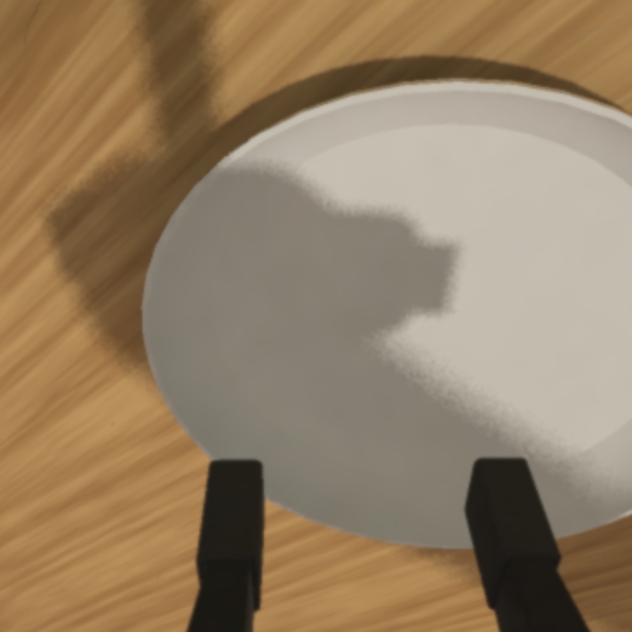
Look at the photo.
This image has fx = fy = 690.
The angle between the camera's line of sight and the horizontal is 50°.
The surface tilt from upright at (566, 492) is 49°.
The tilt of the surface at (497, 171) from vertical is 90°.
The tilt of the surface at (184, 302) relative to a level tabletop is 38°.
